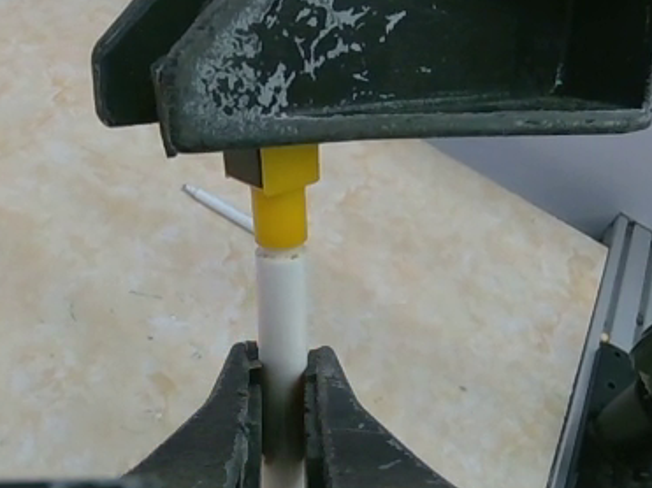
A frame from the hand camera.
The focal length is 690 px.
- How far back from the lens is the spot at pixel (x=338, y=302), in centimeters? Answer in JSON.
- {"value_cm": 57.1}
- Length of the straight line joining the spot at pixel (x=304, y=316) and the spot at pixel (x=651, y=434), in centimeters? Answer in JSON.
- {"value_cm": 47.4}
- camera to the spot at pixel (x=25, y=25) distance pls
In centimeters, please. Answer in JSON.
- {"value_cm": 68.3}
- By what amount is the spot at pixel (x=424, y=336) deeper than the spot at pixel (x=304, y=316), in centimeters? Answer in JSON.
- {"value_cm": 45.8}
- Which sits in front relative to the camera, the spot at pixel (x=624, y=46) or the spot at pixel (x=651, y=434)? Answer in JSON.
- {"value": "spot at pixel (x=624, y=46)"}
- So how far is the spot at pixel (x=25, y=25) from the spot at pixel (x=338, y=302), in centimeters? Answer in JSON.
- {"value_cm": 42.9}
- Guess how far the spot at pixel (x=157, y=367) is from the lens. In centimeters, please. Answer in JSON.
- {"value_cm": 47.3}
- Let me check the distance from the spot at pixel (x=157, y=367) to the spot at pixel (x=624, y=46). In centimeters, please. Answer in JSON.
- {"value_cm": 41.3}
